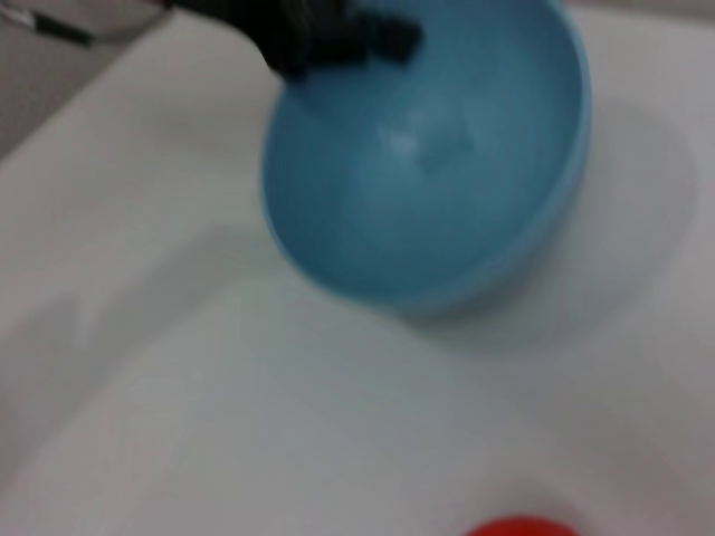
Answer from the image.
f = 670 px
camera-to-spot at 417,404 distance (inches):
14
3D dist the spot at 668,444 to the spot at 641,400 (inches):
1
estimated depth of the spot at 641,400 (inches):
12
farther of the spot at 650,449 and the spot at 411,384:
spot at 411,384
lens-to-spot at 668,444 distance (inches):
12
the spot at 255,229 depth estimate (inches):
18
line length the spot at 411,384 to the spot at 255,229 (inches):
7
